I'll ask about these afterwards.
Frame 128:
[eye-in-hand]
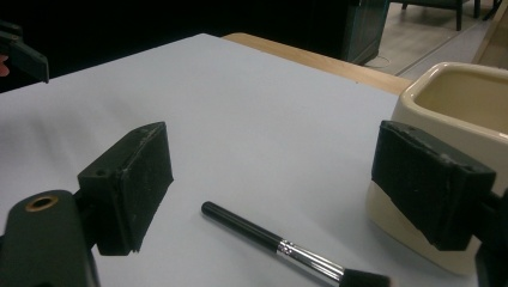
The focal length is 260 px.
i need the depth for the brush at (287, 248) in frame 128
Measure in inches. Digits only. 7.2
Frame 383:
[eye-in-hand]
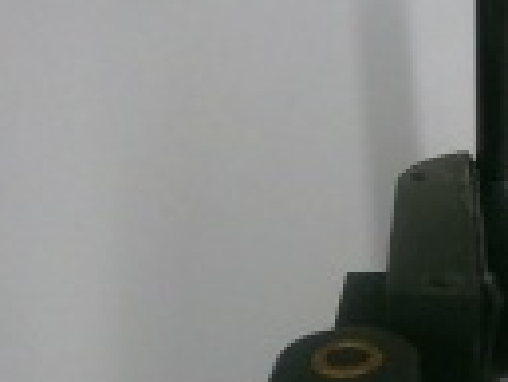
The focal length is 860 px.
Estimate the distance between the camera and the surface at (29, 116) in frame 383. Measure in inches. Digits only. 9.3
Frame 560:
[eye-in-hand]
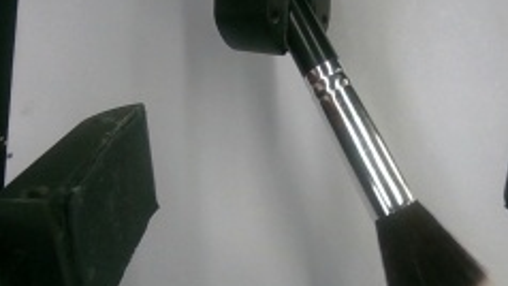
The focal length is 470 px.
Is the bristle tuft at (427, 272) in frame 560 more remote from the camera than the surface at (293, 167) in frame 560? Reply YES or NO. NO
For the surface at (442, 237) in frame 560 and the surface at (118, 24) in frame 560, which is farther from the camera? surface at (118, 24) in frame 560
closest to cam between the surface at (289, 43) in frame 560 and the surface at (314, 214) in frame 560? surface at (289, 43) in frame 560
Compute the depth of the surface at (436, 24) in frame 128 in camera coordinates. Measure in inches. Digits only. 105.0
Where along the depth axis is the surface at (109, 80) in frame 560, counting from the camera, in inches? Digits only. 8.2
